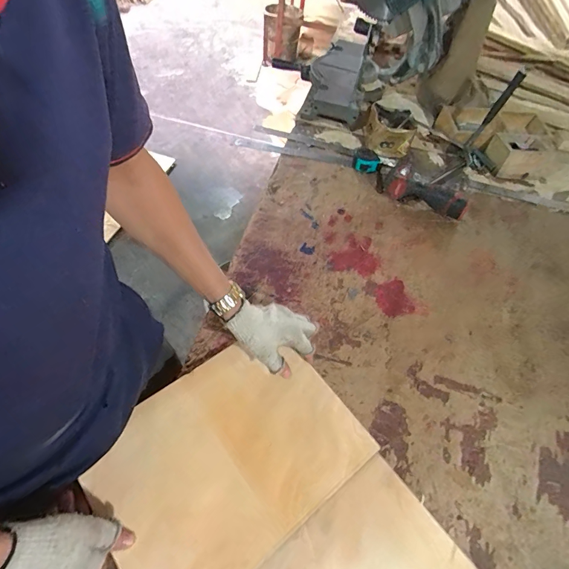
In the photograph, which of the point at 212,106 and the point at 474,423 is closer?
the point at 474,423

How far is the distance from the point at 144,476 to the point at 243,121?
2.14m

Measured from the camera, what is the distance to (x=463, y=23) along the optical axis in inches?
41.44

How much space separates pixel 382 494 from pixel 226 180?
1.70 meters

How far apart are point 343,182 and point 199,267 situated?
524mm

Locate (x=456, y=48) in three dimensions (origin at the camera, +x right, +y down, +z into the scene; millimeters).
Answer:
(511, -703, 1096)

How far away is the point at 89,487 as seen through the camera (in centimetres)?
46.8

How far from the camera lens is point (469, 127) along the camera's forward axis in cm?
97.0

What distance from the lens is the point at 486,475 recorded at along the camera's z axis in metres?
0.53

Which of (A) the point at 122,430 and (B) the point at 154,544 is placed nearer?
(B) the point at 154,544

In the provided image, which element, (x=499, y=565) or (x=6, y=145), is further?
(x=499, y=565)

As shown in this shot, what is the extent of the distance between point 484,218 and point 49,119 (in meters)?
0.86

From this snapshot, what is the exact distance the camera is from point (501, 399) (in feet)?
1.93

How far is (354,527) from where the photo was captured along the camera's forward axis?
18.55 inches

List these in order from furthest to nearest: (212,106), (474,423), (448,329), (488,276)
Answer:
(212,106), (488,276), (448,329), (474,423)

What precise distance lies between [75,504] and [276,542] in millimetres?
254

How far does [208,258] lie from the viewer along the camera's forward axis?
0.50 meters

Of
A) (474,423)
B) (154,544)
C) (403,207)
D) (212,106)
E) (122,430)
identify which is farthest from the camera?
(212,106)

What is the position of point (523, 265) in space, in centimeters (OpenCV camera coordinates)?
(47.2, -3.8, 72.9)

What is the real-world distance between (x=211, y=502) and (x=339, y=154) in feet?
2.70

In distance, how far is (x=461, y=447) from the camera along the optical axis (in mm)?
546

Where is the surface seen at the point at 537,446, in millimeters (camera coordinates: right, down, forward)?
(377, 241, 549)

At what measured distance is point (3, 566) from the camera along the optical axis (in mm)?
343
